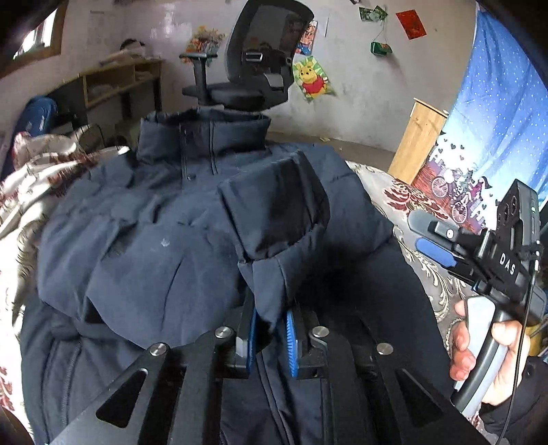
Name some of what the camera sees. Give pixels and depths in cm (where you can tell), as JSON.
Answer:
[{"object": "sleeve cuff", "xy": [267, 274], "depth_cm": 9.2}, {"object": "dark navy padded winter jacket", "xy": [144, 246]}]

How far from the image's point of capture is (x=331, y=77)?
4.404 feet

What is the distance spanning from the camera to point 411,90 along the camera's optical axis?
1.382 m

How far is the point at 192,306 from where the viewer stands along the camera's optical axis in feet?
0.439

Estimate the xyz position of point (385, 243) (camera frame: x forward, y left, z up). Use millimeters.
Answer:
(242, -146, -8)

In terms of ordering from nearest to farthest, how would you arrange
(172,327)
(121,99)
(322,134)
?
(172,327) → (121,99) → (322,134)

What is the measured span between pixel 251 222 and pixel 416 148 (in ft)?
4.649

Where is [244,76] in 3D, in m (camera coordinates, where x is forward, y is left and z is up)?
(0.669, 0.109, 0.658)

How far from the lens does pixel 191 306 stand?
13.4cm

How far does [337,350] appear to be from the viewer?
0.067 meters

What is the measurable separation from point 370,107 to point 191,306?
7.104 ft

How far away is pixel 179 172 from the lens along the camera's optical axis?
31.1cm

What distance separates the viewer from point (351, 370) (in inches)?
2.18

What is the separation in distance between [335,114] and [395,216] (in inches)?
67.80

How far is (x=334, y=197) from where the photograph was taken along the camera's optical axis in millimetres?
256

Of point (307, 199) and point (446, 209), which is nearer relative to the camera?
point (307, 199)

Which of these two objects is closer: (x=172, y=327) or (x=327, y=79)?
(x=172, y=327)

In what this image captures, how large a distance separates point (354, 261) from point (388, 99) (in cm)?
214.6
